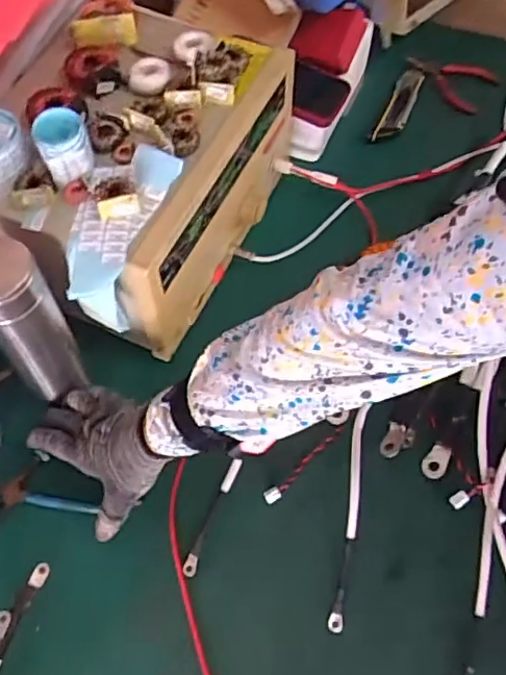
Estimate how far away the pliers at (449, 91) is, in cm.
83.8
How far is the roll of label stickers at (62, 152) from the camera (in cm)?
55.7
